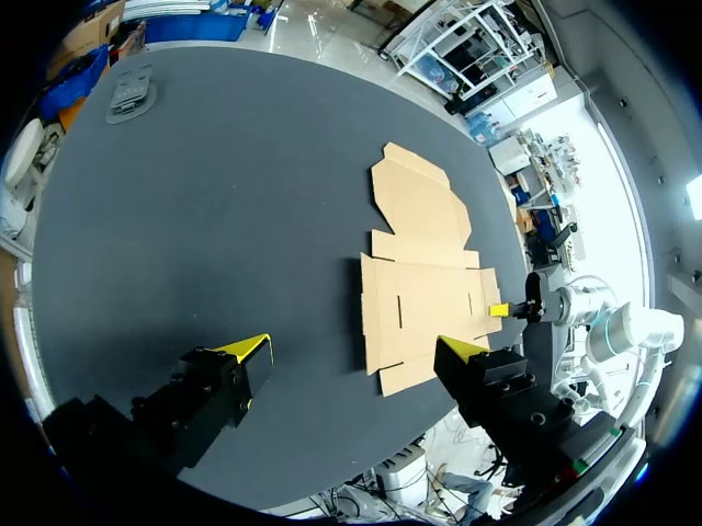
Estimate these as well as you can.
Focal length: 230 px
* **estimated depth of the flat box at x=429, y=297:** 0.333 m
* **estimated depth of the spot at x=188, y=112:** 0.193 m
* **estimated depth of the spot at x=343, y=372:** 0.235 m
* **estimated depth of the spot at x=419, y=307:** 0.318 m
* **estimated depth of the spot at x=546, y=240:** 2.988 m
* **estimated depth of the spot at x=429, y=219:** 0.379 m
